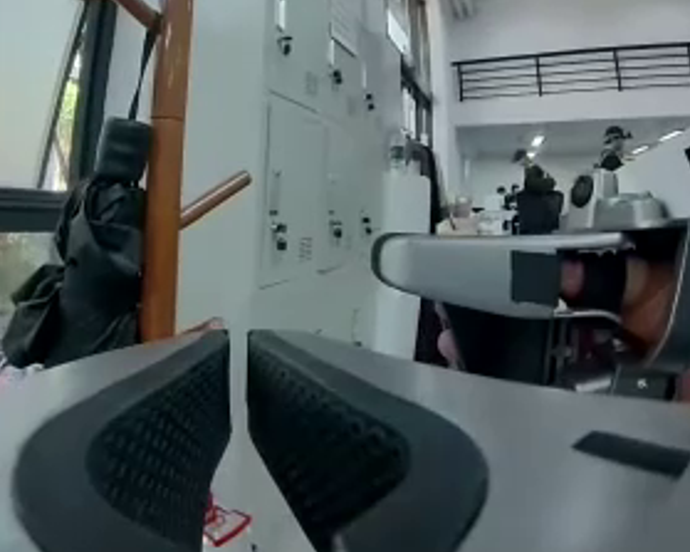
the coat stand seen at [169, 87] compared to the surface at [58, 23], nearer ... The coat stand seen at [169, 87]
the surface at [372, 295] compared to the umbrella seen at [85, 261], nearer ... The umbrella seen at [85, 261]
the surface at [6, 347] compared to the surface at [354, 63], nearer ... The surface at [6, 347]
